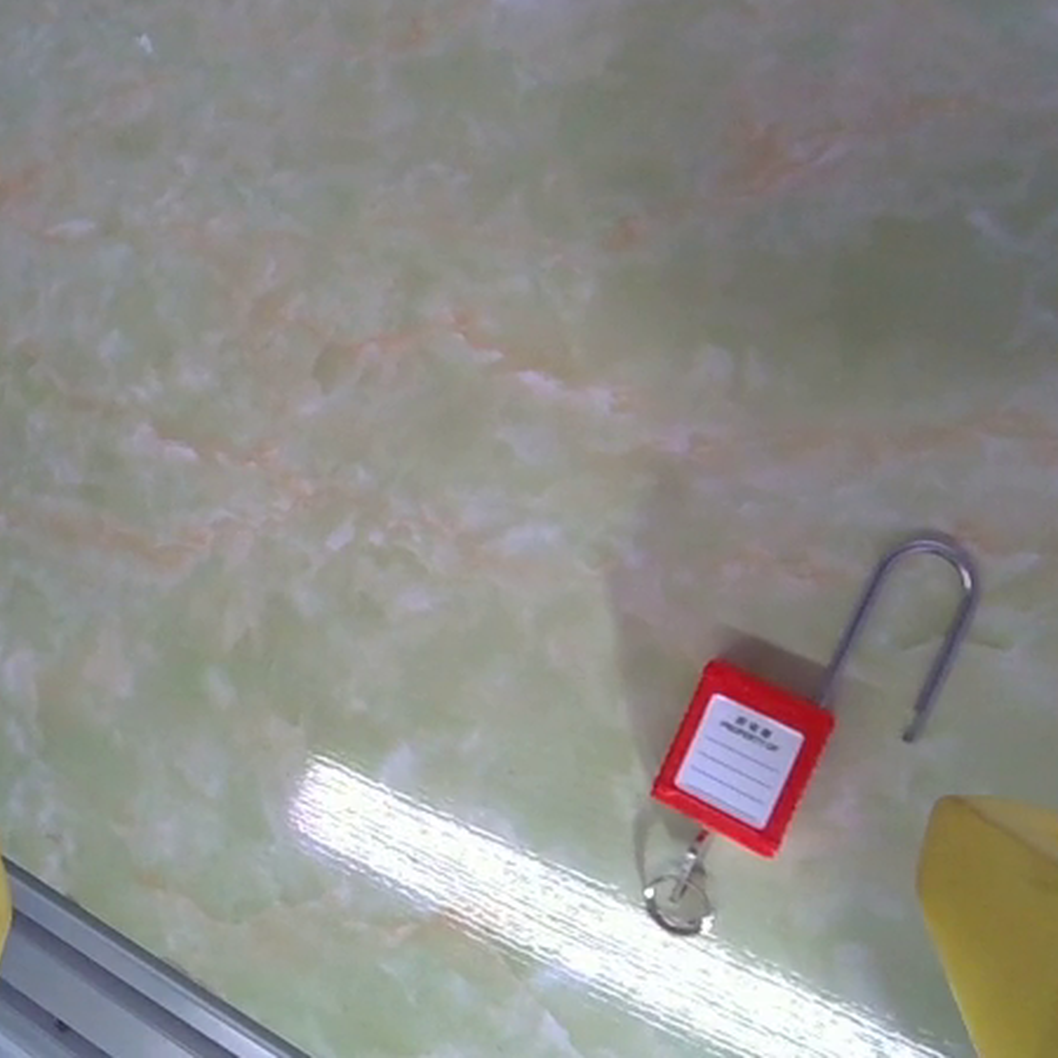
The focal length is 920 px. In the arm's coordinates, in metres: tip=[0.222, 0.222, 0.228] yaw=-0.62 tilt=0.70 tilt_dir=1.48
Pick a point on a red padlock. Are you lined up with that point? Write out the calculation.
Red padlock: at (741, 758)
Spot straight below the gripper: (715, 705)
Offset right in the image ≈ 0.007 m
Offset up in the image ≈ -0.015 m
Image right, in the arm's axes = (cos(yaw), sin(yaw)) = (cos(-0.62), sin(-0.62)) = (0.814, -0.581)
Image up, in the arm's axes = (-sin(yaw), cos(yaw)) = (0.581, 0.814)
Move = offset right × image right + offset up × image up = 0.007 × (0.814, -0.581) + (-0.015) × (0.581, 0.814) = (-0.003, -0.016) m
Target = tip + move = (0.222, 0.222) + (-0.003, -0.016) = (0.219, 0.206) m
Length of the move = √((-0.003)² + (-0.016)²) = 0.016 m
Lined up (within 0.02 m)? 0.016 < 0.02, so yes
